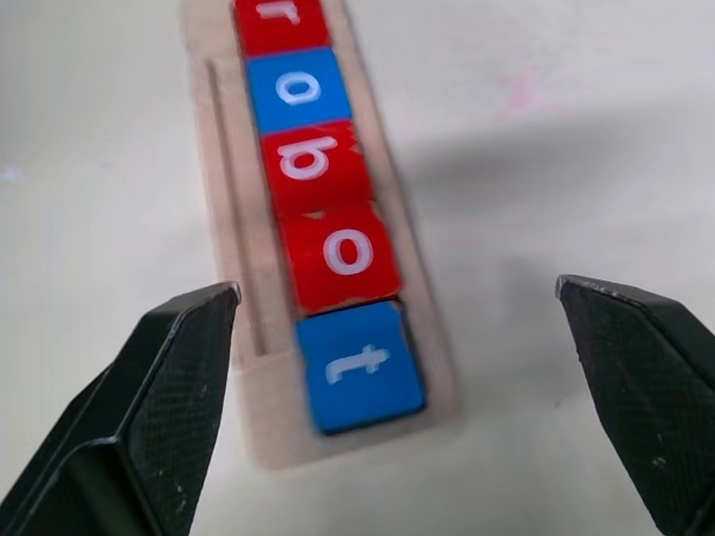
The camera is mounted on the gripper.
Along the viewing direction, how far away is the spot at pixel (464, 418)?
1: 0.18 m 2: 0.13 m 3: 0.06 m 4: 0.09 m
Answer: 2: 0.13 m
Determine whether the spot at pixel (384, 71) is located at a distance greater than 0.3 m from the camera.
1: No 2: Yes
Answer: 1: No
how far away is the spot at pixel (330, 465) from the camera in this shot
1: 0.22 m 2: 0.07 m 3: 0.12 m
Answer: 3: 0.12 m
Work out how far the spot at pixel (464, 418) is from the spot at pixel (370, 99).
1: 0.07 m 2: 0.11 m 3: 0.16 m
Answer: 2: 0.11 m
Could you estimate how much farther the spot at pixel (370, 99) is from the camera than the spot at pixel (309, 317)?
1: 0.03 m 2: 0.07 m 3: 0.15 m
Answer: 1: 0.03 m
